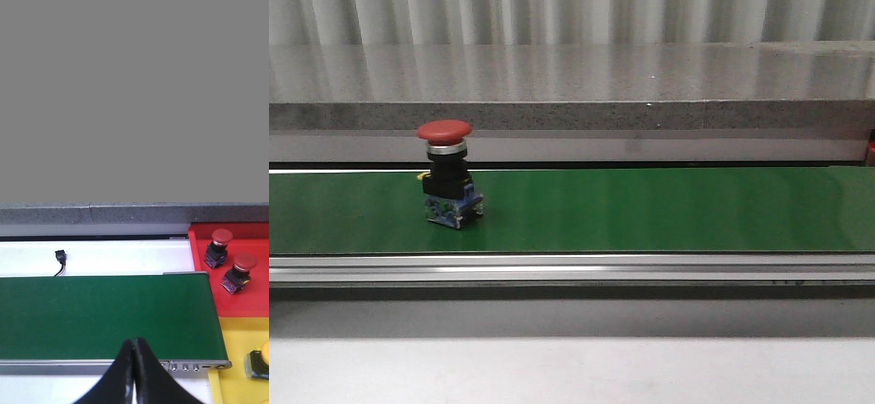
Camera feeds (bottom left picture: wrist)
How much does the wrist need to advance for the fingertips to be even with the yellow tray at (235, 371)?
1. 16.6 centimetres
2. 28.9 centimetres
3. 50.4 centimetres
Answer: 1.
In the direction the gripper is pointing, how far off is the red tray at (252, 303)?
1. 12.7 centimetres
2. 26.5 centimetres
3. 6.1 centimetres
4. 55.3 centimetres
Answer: 2.
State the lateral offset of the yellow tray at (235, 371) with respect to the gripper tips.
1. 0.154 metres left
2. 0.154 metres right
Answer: 2.
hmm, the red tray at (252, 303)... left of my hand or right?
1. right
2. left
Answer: 1.
